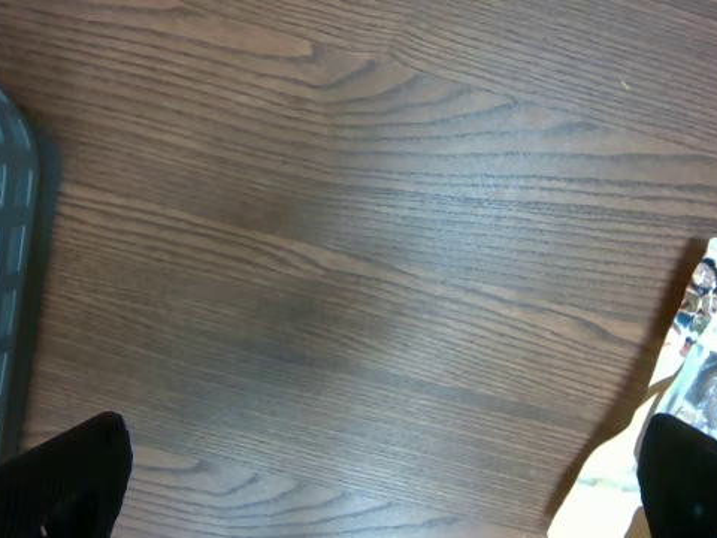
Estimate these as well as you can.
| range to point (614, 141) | 30.7 cm |
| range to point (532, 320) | 32.2 cm |
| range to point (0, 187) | 24.5 cm |
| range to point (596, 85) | 30.4 cm |
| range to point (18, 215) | 26.7 cm |
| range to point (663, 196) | 31.1 cm |
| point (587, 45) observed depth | 30.1 cm |
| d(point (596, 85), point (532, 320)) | 15.7 cm |
